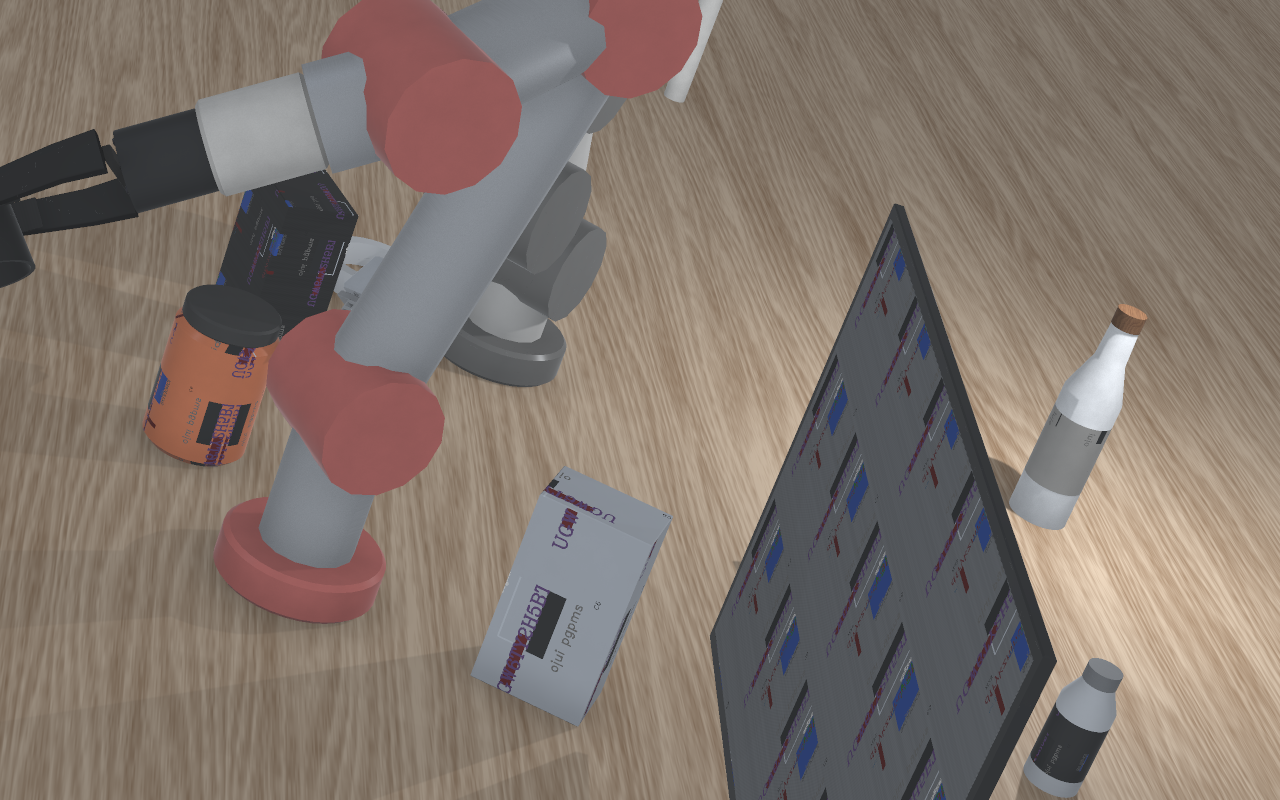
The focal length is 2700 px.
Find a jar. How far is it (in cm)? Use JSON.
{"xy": [212, 376], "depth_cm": 213.0}
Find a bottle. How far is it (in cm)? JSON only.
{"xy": [1075, 730], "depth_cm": 216.0}
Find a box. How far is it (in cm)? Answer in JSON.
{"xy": [570, 595], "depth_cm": 198.9}
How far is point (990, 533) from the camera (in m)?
1.501
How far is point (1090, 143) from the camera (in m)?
3.904
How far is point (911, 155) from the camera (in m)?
3.556
